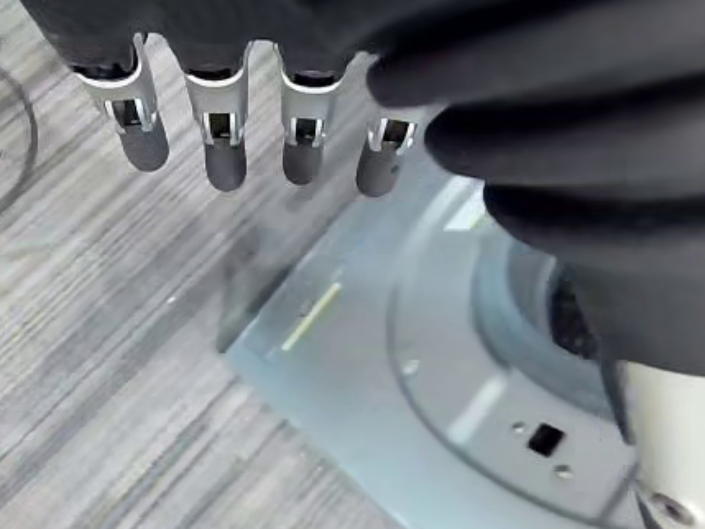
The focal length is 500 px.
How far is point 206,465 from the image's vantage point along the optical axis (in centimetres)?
63.7

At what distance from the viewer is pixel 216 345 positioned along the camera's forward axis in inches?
24.33

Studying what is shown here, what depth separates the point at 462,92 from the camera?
0.065 metres

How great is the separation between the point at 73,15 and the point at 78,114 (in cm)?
52.1

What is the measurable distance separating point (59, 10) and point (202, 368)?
582 millimetres

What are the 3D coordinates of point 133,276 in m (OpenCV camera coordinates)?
(-0.256, 0.015, 0.567)

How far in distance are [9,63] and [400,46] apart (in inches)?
22.85

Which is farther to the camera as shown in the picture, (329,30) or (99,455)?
(99,455)

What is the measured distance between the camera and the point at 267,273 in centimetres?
63.4

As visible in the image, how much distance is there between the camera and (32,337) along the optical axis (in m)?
0.533

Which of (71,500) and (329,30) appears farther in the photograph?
(71,500)

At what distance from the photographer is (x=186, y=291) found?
0.594m

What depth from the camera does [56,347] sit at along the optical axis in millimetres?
544

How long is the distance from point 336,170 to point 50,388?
42.8 centimetres

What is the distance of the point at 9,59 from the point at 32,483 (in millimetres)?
466

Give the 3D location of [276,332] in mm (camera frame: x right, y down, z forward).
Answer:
(-77, 69, 502)

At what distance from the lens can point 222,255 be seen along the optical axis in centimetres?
60.6

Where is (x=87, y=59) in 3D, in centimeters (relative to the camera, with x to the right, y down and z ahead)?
(-5.9, -4.5, 10.6)

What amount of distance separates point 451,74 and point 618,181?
0.080ft

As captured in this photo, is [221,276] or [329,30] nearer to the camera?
[329,30]

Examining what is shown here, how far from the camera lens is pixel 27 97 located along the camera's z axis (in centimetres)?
49.8
